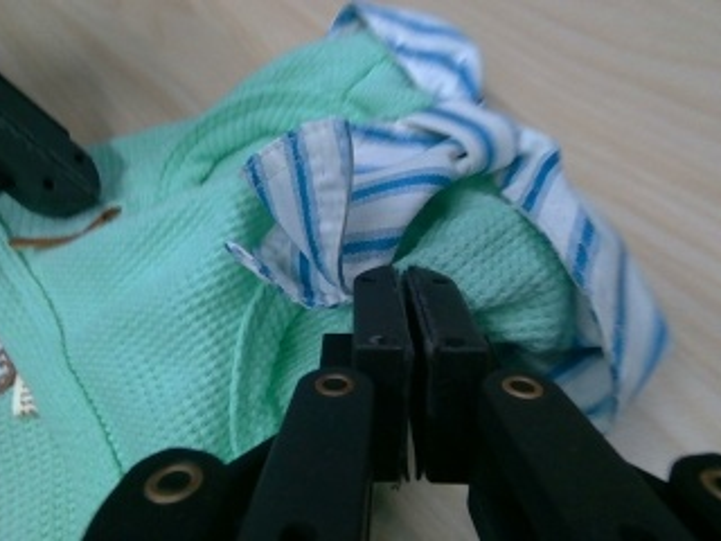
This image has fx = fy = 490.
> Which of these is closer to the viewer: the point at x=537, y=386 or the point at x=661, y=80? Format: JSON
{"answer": "point at x=537, y=386"}
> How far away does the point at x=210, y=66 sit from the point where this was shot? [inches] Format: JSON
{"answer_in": 7.6}
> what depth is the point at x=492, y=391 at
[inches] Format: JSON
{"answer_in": 2.7}
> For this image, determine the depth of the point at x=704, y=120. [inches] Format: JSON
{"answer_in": 6.2}
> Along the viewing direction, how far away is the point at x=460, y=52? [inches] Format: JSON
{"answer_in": 6.4}
